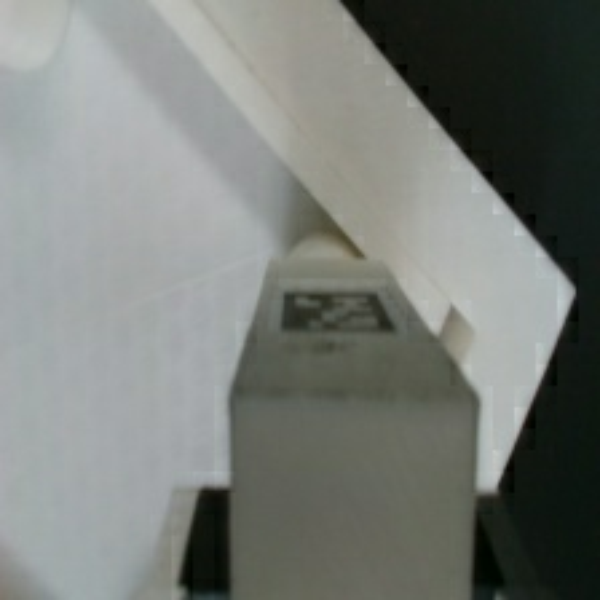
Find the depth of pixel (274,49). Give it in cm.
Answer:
10.8 centimeters, roughly.
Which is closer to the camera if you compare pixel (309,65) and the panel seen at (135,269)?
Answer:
Pixel (309,65) is nearer.
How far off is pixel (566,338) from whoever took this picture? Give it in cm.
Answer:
I'd estimate 14.2 centimeters.
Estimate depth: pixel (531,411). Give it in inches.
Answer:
I'd estimate 5.7 inches.
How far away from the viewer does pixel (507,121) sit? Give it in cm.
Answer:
The depth is 13.5 centimeters.
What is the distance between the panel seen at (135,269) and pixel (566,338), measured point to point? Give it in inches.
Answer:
roughly 5.7 inches
